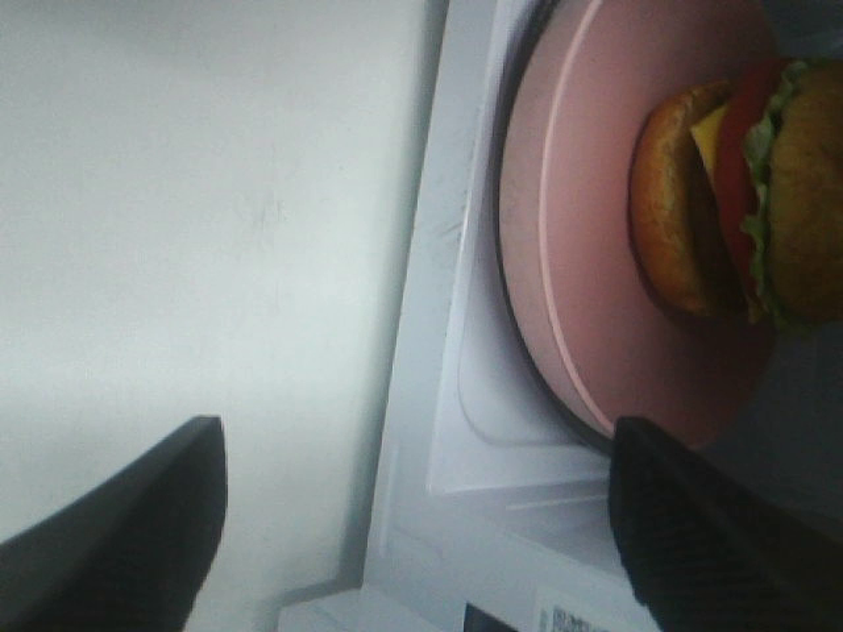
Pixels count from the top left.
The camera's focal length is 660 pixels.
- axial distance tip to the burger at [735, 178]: 14.4 centimeters
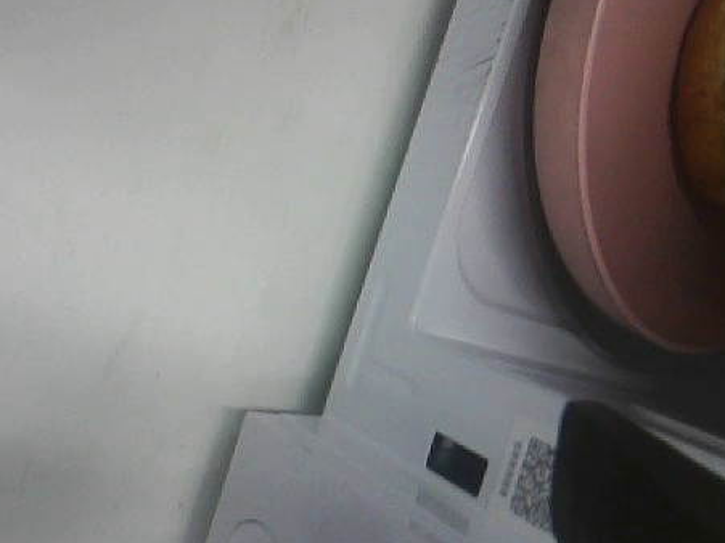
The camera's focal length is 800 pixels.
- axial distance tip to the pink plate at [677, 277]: 18.5 centimeters
